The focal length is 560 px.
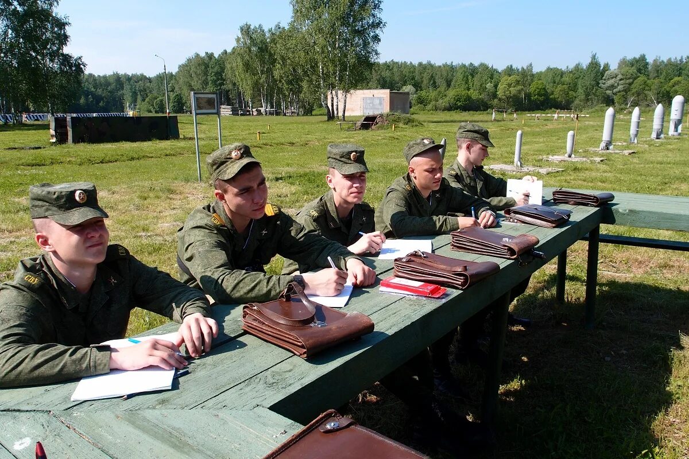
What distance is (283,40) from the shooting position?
49.5 meters

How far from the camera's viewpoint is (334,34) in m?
41.2

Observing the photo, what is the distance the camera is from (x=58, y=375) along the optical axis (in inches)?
61.2

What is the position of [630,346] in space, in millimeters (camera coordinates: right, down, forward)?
(2157, 887, 4207)

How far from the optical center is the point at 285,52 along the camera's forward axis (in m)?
48.9

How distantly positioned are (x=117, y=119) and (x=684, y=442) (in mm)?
22051

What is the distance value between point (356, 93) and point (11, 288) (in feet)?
188

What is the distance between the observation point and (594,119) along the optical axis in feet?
155

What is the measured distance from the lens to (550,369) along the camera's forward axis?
387cm

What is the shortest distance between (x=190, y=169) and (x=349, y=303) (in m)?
12.1

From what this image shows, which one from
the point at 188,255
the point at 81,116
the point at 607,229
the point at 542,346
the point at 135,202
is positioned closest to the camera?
the point at 188,255

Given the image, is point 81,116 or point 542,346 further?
point 81,116

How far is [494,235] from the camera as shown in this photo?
3074 mm

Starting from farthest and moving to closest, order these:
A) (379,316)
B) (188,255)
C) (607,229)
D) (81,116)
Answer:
(81,116) → (607,229) → (188,255) → (379,316)

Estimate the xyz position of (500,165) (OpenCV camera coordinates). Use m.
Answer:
(3.93, -1.61, 14.05)

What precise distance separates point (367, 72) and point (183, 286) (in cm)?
4324

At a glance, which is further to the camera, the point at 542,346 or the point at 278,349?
the point at 542,346

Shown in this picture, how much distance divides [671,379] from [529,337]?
3.34ft

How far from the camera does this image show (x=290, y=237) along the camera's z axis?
2916 mm

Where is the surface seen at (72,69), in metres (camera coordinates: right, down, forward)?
(-22.26, -13.11, 45.53)

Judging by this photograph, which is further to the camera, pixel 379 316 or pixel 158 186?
pixel 158 186

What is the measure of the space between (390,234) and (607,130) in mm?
16611

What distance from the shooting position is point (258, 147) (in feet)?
67.0
